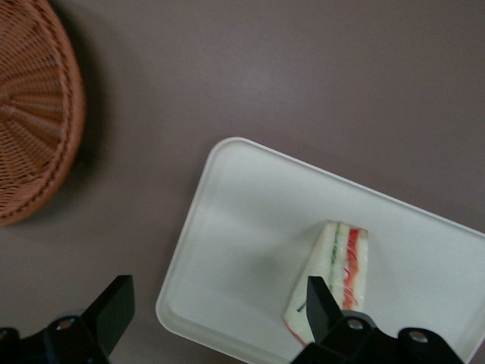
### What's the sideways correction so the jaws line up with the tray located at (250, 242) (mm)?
For the tray located at (250, 242): 20 millimeters right.

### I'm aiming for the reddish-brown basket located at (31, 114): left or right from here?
Left, that's it.

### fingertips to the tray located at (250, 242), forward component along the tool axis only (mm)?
Looks like 189 millimeters.

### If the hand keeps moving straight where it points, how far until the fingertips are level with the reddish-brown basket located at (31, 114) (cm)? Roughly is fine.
20 centimeters ahead.

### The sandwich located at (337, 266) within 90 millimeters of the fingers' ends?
nope

